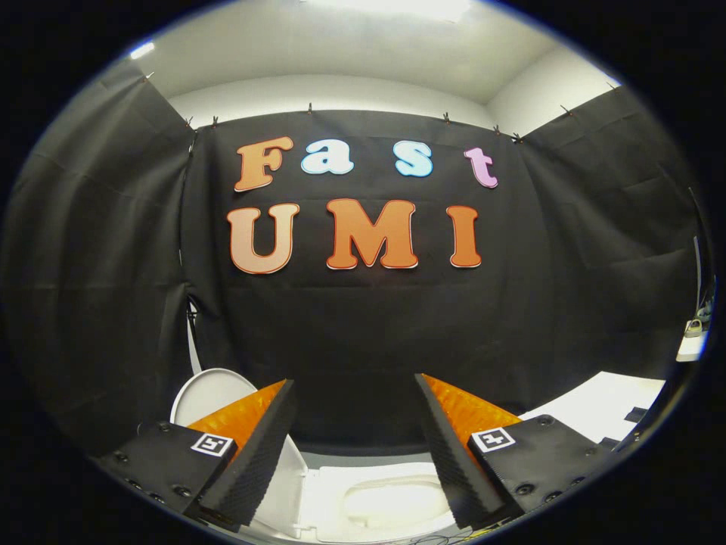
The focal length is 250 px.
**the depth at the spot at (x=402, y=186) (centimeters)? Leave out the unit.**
114.3

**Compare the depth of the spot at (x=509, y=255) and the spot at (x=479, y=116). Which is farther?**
spot at (x=479, y=116)

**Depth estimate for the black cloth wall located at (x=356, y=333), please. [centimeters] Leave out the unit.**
106.3

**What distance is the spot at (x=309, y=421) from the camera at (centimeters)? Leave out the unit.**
107.5

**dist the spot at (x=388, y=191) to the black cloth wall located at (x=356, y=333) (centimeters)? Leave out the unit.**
77.5

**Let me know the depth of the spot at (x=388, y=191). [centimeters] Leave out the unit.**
113.2

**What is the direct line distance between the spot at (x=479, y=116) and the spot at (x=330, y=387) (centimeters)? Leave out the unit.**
224.2

